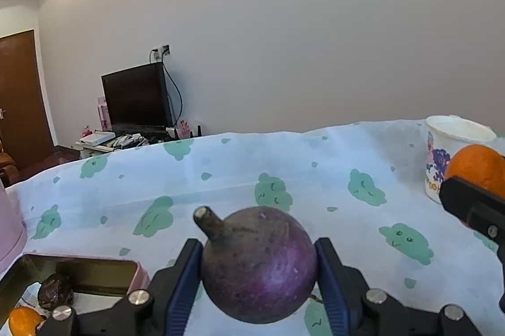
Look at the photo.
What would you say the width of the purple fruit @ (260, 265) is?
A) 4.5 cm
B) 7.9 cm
A
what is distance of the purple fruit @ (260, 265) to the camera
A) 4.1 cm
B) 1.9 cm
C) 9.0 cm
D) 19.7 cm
C
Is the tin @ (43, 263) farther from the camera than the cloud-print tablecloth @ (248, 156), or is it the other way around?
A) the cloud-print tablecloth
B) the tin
A
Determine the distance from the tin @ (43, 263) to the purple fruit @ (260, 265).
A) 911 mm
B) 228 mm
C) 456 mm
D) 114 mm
B
